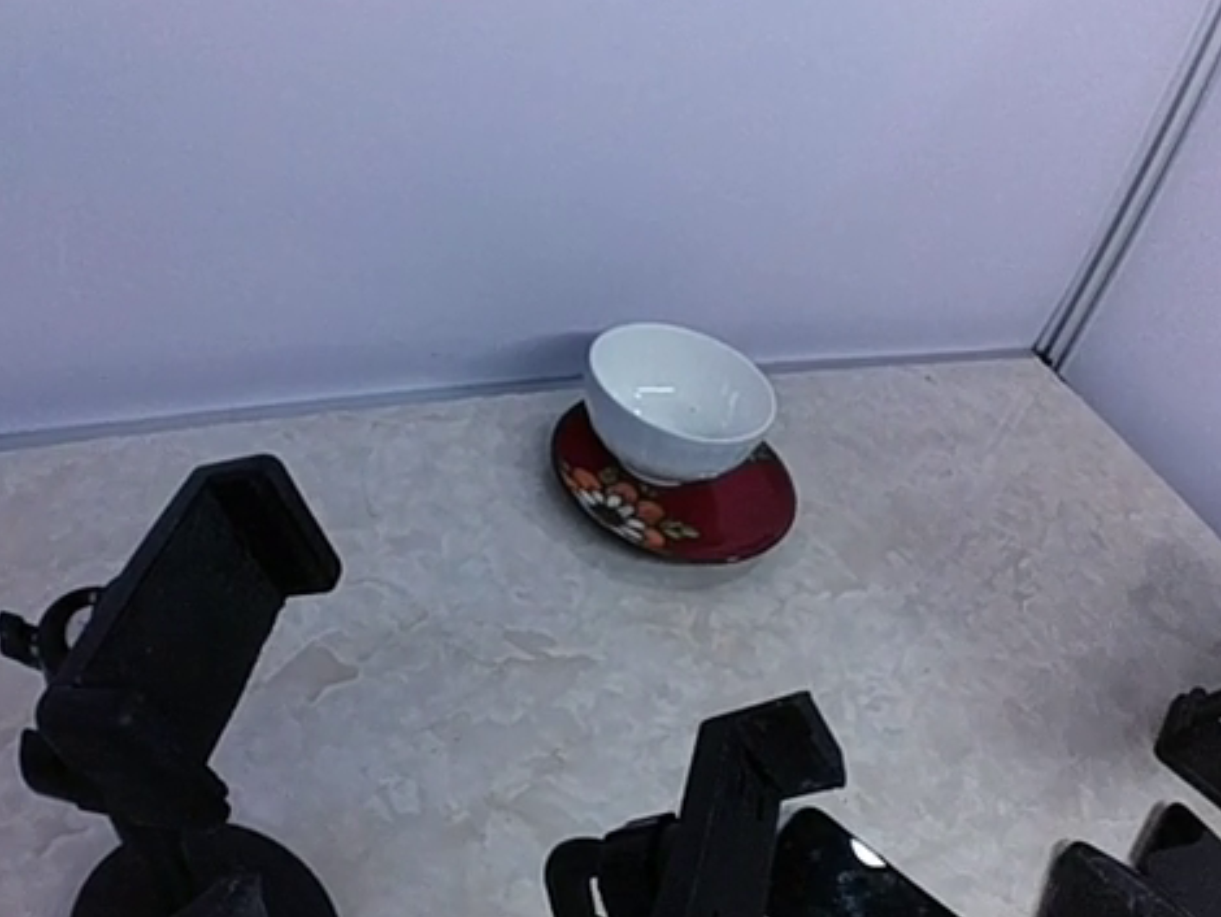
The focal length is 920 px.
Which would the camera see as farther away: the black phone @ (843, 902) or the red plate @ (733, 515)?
red plate
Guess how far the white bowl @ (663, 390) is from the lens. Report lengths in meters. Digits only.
0.596
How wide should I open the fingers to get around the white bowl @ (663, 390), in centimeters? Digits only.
12.0
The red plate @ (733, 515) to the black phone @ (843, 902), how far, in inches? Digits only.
10.1
